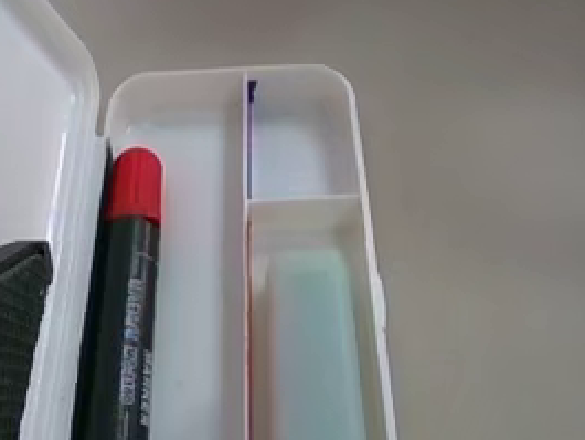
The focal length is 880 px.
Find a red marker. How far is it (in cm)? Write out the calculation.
Location: (120, 399)
Edges: (95, 339), (150, 343)
Size in the image = sqrt((150 - 95)^2 + (343 - 339)^2) = 55 px
Physical size: about 1.5 cm
Distance = focal length * physical size / size in the image = 880 * 1.5 / 55 = 24.0 cm
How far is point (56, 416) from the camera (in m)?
0.222
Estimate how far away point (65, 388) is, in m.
0.229
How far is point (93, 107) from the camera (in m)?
0.283
